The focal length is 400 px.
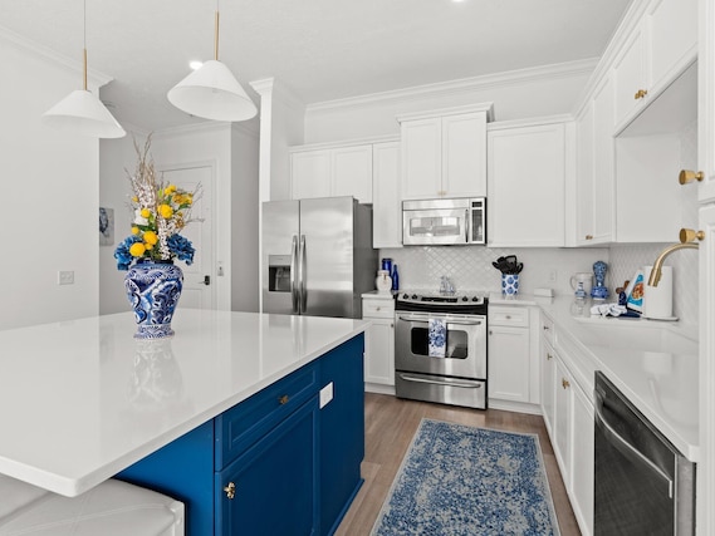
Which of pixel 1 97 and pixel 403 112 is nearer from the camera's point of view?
pixel 1 97

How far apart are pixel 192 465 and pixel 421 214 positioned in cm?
294

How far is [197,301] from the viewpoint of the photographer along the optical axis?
5.07 metres

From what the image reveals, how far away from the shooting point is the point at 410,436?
2829 millimetres

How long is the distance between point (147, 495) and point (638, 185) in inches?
103

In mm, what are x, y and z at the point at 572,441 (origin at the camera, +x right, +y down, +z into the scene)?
(1002, 810, 1892)

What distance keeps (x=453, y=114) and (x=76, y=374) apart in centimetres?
330

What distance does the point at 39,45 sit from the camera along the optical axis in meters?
3.10

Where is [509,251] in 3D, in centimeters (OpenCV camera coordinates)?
(142, -15, 377)

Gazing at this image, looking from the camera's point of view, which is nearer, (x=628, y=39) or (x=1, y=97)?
(x=628, y=39)

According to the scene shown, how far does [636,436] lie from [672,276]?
1.47 meters

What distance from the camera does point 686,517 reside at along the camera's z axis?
0.89 metres

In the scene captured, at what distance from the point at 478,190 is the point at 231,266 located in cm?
305

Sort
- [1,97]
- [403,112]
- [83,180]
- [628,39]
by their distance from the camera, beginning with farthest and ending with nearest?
[403,112] > [83,180] > [1,97] > [628,39]

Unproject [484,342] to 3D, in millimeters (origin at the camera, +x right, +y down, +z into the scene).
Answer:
(1031, 603, 3289)

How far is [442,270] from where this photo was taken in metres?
3.97

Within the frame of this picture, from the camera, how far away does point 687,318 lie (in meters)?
2.03

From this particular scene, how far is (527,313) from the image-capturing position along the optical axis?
320 cm

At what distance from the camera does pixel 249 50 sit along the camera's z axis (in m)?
3.25

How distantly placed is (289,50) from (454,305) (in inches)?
97.2

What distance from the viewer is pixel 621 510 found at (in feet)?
3.97

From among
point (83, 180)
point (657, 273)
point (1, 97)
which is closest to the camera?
point (657, 273)

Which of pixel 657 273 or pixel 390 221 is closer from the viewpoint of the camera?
pixel 657 273
